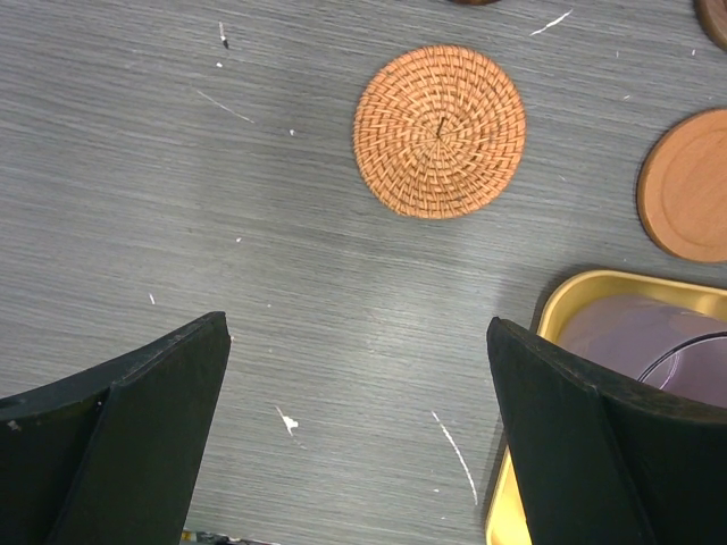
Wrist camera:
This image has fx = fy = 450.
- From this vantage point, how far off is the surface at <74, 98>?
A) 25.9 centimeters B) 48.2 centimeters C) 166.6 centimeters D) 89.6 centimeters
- A
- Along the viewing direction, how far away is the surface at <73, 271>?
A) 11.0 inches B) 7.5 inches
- A
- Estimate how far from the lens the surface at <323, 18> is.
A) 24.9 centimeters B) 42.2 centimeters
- A
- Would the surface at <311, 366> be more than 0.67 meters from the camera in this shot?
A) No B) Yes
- A
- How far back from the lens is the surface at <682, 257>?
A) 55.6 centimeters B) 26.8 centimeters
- B
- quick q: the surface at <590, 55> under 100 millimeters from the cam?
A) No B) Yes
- A
